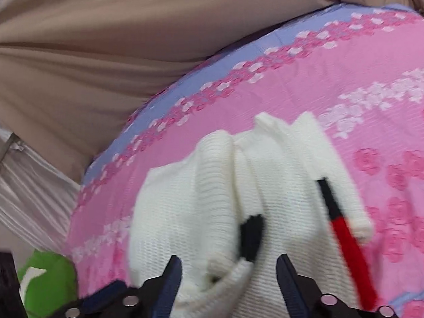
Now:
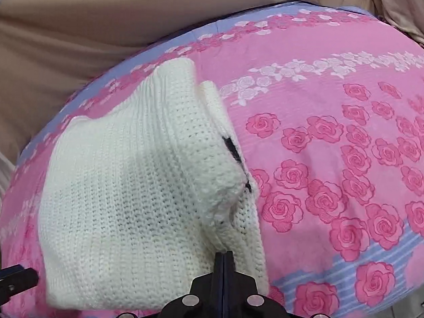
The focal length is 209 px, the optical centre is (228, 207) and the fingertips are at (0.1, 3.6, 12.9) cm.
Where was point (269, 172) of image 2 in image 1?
[382, 210]
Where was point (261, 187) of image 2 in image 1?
[377, 224]
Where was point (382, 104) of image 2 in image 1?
out of view
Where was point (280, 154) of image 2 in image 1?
[387, 192]
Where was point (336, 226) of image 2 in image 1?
out of view
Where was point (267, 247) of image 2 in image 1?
[384, 275]
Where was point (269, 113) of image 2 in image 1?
[371, 148]
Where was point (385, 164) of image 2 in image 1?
out of view
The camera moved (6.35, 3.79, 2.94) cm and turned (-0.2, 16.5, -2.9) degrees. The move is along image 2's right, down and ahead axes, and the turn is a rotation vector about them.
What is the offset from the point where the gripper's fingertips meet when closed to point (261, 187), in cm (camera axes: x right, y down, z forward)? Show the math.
Same point in image 1: (377, 224)
Lens distortion: too large to triangulate
Estimated depth ~ 16.8 cm
Right of the camera = (x - centre x) * depth / focal length = (261 - 228) * 16.8 / 209 = 2.7 cm
Down from the camera = (y - centre y) * depth / focal length = (187 - 207) * 16.8 / 209 = -1.6 cm
Offset = (right, down, depth) - fingertips = (2.7, -1.6, 16.8) - (0.1, 3.6, 12.9) = (2.6, -5.2, 3.9) cm
Between the fingers? no
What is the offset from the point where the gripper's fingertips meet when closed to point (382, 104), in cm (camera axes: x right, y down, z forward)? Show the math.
Same point in image 1: out of view, so can't triangulate
Estimated depth ~ 17.2 cm
Right of the camera ~ 18.2 cm
Down from the camera ~ -12.2 cm
Offset = (right, down, depth) - fingertips = (18.2, -12.2, 17.2) - (0.1, 3.6, 12.9) = (18.1, -15.8, 4.3) cm
Between the fingers? no
